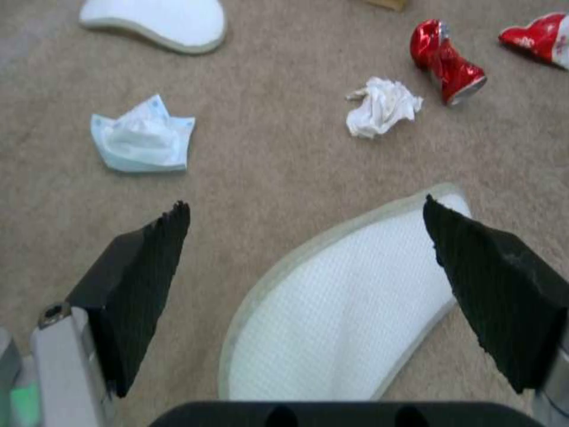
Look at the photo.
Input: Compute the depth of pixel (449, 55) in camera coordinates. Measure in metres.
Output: 0.428 m
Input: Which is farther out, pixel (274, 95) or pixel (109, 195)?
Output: pixel (274, 95)
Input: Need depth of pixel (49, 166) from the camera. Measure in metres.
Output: 0.347 m
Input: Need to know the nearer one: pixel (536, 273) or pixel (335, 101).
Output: pixel (536, 273)
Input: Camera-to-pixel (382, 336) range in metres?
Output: 0.228 m
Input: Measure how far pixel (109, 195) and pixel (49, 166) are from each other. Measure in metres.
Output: 0.091 m
